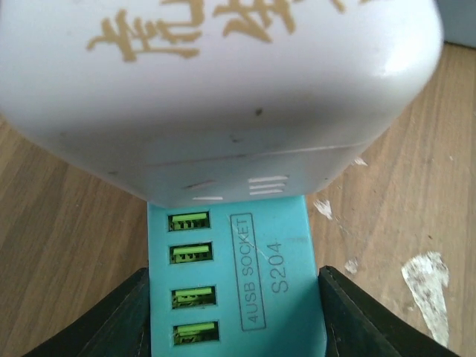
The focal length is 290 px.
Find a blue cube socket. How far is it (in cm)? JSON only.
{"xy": [233, 271], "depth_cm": 8.9}
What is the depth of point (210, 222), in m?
0.092
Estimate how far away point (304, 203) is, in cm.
9.5
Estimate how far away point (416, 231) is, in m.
0.117
